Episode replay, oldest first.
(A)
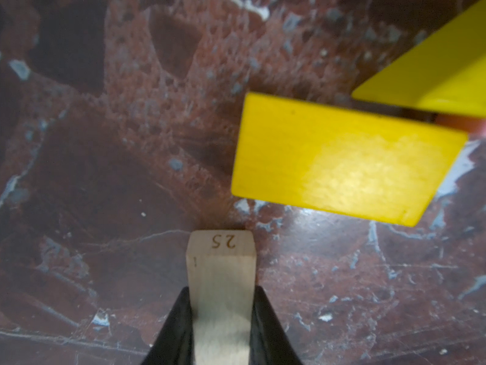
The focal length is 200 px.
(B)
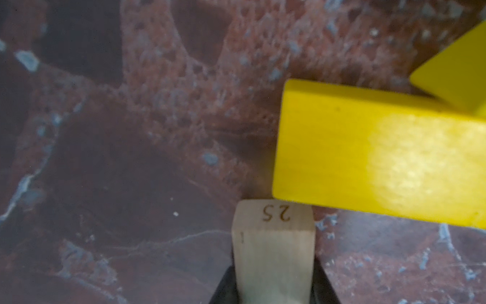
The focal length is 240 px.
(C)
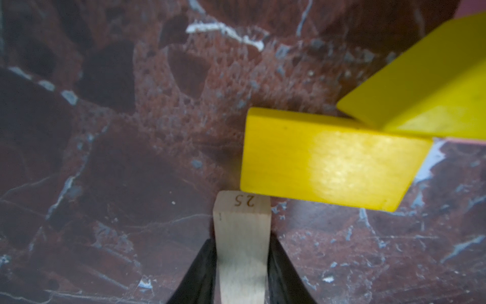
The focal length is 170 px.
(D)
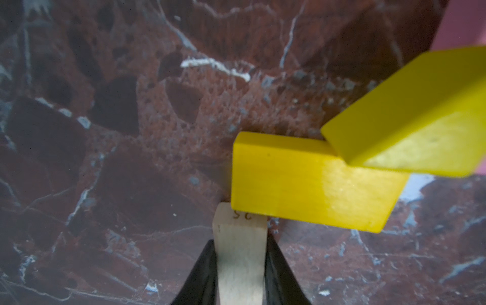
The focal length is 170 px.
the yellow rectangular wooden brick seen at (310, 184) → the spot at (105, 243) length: 14.0 centimetres
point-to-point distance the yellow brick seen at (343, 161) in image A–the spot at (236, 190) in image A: 3.2 centimetres
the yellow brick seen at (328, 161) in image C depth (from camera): 5.9 centimetres
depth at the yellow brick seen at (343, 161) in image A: 6.2 centimetres
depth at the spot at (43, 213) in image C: 10.2 centimetres
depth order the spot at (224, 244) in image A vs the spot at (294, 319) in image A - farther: the spot at (294, 319) in image A
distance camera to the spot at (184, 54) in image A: 6.2 centimetres
